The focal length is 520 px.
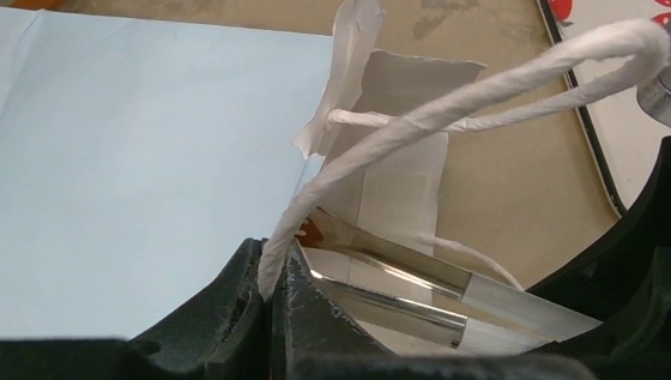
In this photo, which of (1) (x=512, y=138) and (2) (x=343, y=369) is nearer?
(2) (x=343, y=369)

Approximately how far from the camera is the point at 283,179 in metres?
0.358

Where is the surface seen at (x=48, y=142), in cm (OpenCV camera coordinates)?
(-19.7, -3.3, 33.7)

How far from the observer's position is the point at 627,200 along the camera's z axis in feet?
1.285

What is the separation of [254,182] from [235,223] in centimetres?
3.1

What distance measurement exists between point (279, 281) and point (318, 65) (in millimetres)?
294

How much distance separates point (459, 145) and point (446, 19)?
4.08 inches

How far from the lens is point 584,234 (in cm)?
38.5

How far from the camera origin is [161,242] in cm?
33.5

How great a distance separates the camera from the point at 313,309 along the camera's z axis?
91mm

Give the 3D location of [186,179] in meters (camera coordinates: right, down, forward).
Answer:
(-0.103, -0.008, 0.347)

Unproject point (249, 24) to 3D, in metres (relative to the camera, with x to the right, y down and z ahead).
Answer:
(-0.065, -0.125, 0.379)

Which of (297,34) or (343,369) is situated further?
(297,34)

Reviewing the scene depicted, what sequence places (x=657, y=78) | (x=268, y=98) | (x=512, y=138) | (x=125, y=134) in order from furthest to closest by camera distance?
1. (x=512, y=138)
2. (x=268, y=98)
3. (x=125, y=134)
4. (x=657, y=78)

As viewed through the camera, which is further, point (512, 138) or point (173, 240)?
point (512, 138)

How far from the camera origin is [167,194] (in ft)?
1.123

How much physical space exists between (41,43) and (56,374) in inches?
15.32

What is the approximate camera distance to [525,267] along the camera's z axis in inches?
14.67

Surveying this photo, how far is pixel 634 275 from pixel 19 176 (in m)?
0.353

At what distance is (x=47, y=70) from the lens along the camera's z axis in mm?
347

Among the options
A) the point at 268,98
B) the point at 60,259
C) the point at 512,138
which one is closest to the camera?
the point at 60,259

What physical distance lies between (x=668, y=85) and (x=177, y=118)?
29.4 centimetres

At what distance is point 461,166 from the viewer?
38.1cm
